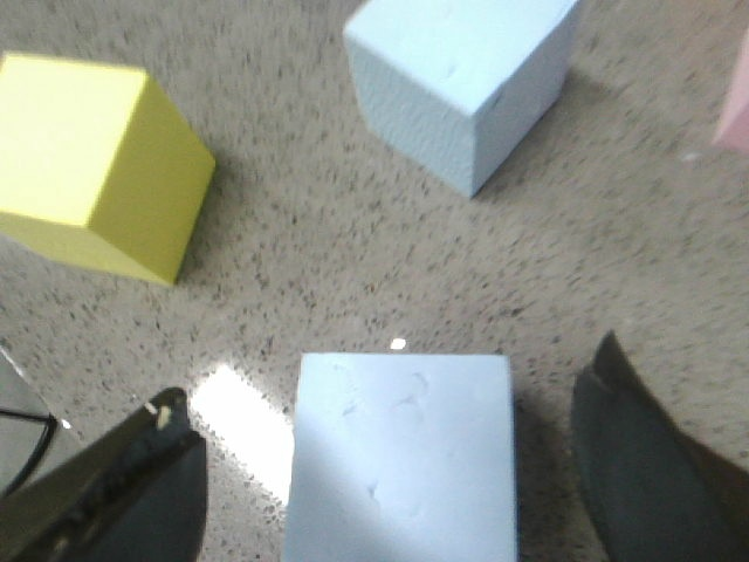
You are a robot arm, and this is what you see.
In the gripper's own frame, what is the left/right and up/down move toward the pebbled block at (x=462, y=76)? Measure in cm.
2.6cm to the right, 6.3cm up
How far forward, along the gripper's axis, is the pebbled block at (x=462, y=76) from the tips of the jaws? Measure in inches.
3.9in
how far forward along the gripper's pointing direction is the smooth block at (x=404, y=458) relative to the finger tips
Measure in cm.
2.5cm
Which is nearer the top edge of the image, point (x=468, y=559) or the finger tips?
the finger tips
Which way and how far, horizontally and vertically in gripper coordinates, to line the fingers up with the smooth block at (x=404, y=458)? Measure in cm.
0.6cm to the right, 2.8cm down
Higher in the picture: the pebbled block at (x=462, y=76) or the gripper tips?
the pebbled block at (x=462, y=76)
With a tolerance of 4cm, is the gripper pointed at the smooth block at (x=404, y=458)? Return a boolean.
true
